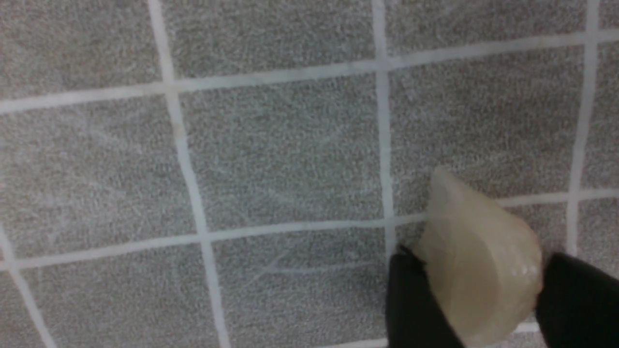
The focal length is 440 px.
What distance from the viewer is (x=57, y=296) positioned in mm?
113

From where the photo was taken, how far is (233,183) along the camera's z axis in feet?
0.348

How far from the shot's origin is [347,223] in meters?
0.110

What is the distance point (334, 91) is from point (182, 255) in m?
0.056

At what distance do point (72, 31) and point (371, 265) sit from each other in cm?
8.9

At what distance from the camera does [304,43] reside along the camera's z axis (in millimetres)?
97

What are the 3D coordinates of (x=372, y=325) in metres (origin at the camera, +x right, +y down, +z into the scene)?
(0.016, 0.040, 0.119)

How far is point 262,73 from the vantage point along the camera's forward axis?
0.099m

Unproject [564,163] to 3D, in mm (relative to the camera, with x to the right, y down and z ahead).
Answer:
(62, -4, 108)

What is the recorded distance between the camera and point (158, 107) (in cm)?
10.0

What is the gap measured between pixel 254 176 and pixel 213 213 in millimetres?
14

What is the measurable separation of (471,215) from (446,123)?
0.074ft

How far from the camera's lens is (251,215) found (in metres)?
0.109

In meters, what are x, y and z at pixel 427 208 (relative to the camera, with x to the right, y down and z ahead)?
(0.029, 0.007, 0.109)

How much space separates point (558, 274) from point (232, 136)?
0.085 m

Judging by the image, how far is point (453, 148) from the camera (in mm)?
106

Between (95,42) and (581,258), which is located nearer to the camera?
(95,42)

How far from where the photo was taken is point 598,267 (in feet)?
0.383

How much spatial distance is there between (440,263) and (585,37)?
0.061 meters
